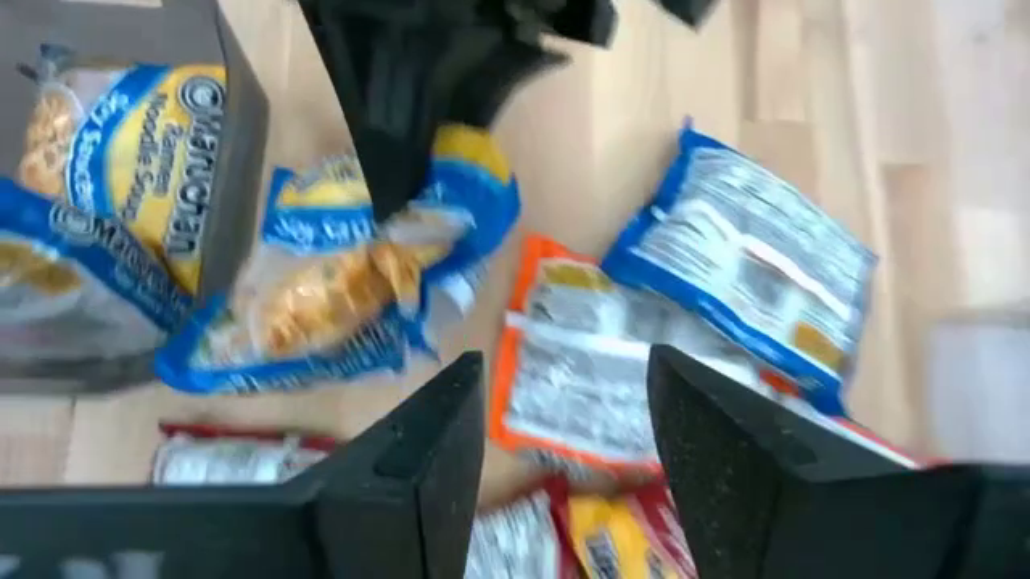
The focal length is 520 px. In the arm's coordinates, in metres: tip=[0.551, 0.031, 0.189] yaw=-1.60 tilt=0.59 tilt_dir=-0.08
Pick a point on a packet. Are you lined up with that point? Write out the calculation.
Packet: at (731, 246)
Where the gripper would land: (519, 396)
Gap right in the image ≈ 0.109 m
Gap up in the image ≈ 0.076 m
Image right, in the arm's axes = (cos(yaw), sin(yaw)) = (cos(-1.60), sin(-1.60)) = (-0.029, -1.000)
Image up, in the arm's axes = (-sin(yaw), cos(yaw)) = (1.000, -0.029)
Move = gap right × image right + gap up × image up = 0.109 × (-0.029, -1.000) + 0.076 × (1.000, -0.029) = (0.073, -0.111) m
Goal = tip + move = (0.551, 0.031) + (0.073, -0.111) = (0.624, -0.080) m
Length of the move = √(0.073² + (-0.111)²) = 0.133 m
Lined up (within 0.02 m)? 0.133 ≥ 0.02, so no
